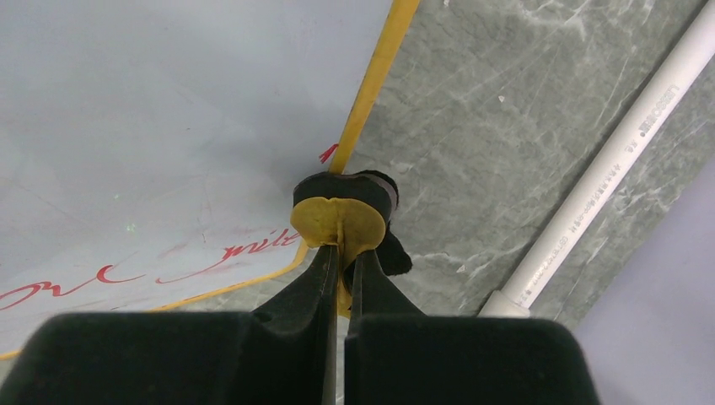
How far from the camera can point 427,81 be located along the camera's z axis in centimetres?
22.7

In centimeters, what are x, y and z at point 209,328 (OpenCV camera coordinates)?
(-1.4, 1.1, 3.2)

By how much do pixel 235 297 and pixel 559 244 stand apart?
0.246 meters

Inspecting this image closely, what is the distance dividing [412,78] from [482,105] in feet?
0.189

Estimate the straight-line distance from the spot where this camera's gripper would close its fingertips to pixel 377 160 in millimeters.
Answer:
96

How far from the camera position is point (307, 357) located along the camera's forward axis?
0.047 metres

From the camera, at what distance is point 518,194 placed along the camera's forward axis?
291 mm

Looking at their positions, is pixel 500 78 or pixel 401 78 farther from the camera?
pixel 500 78

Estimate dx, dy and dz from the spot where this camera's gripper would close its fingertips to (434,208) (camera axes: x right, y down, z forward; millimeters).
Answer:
(57, -13, 115)

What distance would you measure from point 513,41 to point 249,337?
26.1cm

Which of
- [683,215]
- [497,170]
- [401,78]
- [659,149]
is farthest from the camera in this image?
[683,215]

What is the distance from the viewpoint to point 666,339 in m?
0.369

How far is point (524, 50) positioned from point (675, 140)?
217mm

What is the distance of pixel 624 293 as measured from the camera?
40.9cm

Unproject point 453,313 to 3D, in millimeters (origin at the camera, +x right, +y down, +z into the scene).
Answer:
(76, 96, 311)

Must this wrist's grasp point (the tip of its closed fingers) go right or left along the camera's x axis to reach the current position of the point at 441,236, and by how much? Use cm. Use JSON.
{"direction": "right", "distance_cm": 6.4}

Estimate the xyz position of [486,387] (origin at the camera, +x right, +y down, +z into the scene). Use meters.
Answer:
(0.010, 0.015, 0.029)

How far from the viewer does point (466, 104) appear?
244mm

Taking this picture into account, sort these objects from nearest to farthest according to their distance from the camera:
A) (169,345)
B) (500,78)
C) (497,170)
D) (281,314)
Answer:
(169,345), (281,314), (500,78), (497,170)

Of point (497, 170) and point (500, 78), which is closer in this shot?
point (500, 78)

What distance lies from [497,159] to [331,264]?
0.200m

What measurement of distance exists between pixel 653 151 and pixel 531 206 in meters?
0.145

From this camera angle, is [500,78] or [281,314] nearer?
[281,314]

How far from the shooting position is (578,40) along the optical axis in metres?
0.259

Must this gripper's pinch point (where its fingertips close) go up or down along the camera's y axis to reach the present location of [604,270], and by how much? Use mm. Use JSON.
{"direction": "down", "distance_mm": 53}

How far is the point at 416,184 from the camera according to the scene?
251mm

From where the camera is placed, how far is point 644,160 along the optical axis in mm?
336
